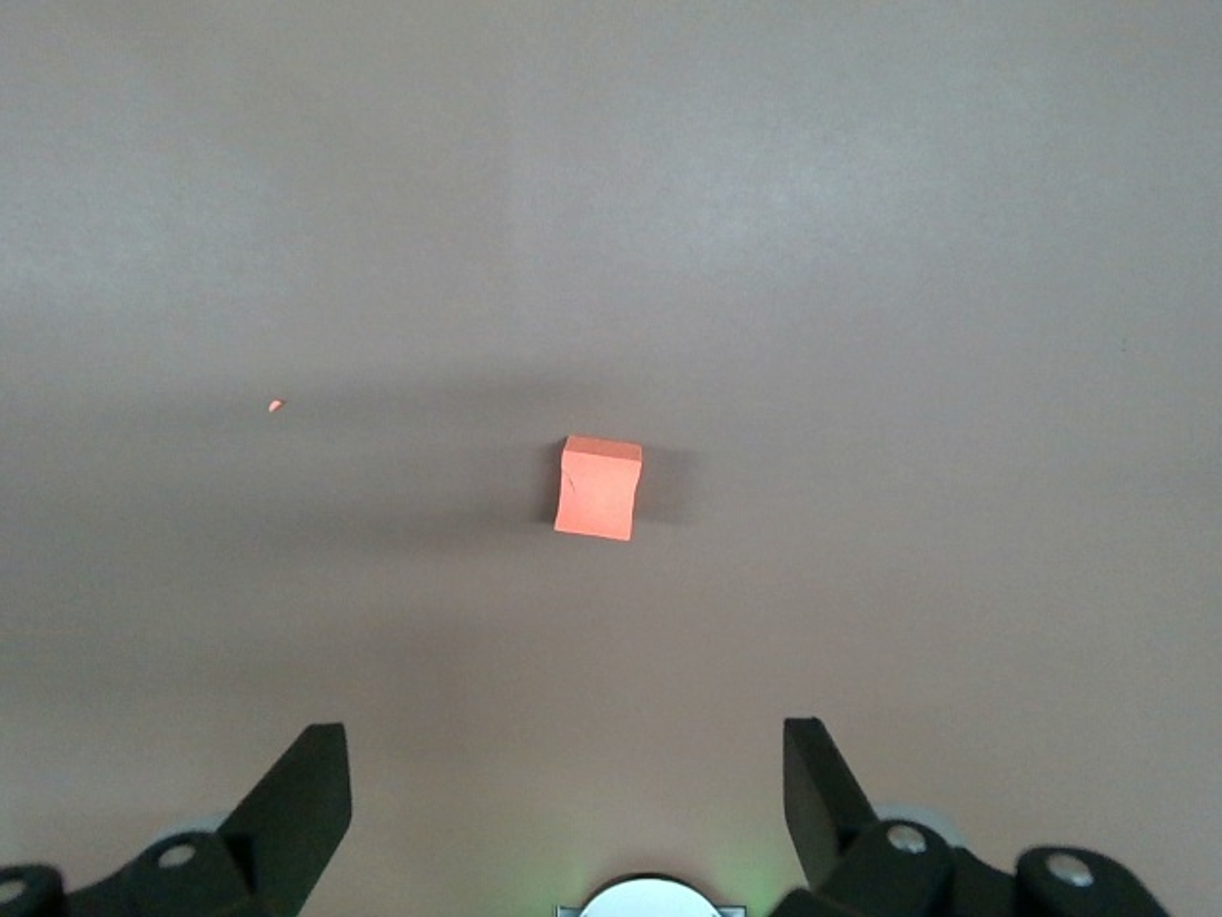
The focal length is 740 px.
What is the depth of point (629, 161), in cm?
54.5
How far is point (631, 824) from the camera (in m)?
0.689
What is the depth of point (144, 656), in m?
0.661
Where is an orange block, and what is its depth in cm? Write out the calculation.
Location: (600, 469)
Opposite edges: (562, 483), (634, 492)
Apparent span = sqrt((634 - 562)^2 + (492 - 483)^2) = 73 px
Real span: about 5.3 cm
Depth = focal length * real span / apparent span = 740 * 5.3 / 73 = 53.7 cm
